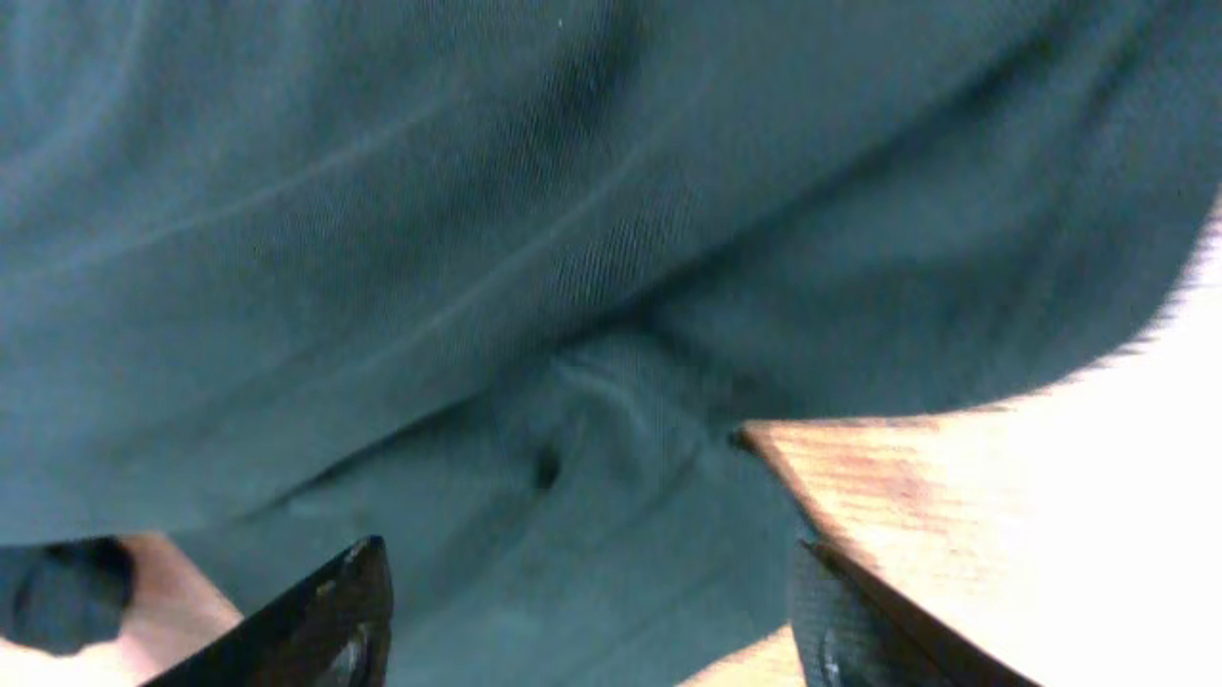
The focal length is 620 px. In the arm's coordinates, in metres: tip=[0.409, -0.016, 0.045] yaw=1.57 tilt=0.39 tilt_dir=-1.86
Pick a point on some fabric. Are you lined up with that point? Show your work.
Fabric: at (440, 247)
Where the gripper would land: (688, 431)
Error right in the image ≈ -0.061 m
Error up in the image ≈ 0.038 m
Image right, in the arm's axes = (cos(yaw), sin(yaw)) = (cos(1.57), sin(1.57)) = (0.001, 1.000)
Image up, in the arm's axes = (-sin(yaw), cos(yaw)) = (-1.000, 0.001)
Move = error right × image right + error up × image up = -0.061 × (0.001, 1.000) + 0.038 × (-1.000, 0.001) = (-0.038, -0.061) m
Goal = tip + move = (0.409, -0.016) + (-0.038, -0.061) = (0.371, -0.077) m
Length of the move = √((-0.038)² + (-0.061)²) = 0.072 m
Lined up (within 0.02 m)? 0.072 ≥ 0.02, so no
